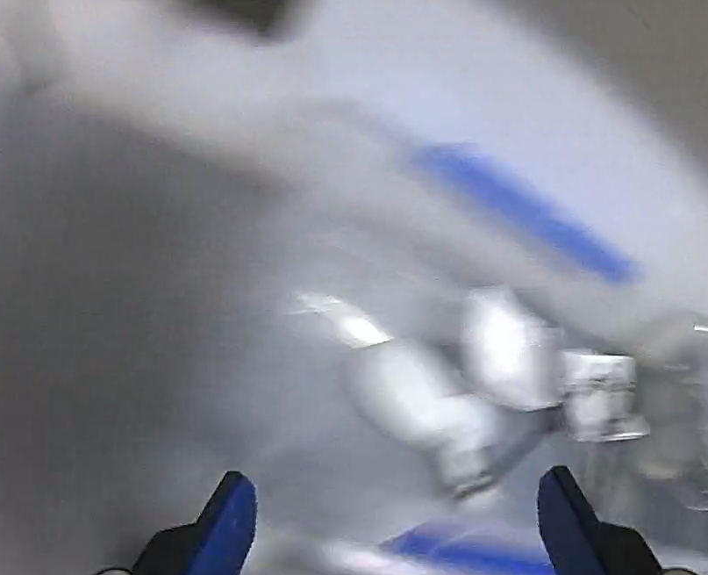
**Question:** Relative to the camera, is the spot at (101, 90) nearer than the spot at (25, 334)? (yes/no)
**Answer:** No

**Question:** What's the distance to the spot at (141, 240) from the camera position?
**Answer:** 15.4 inches, roughly.

**Question:** Is it more than 11 inches from the camera to the spot at (508, 311)? (yes/no)
**Answer:** Yes

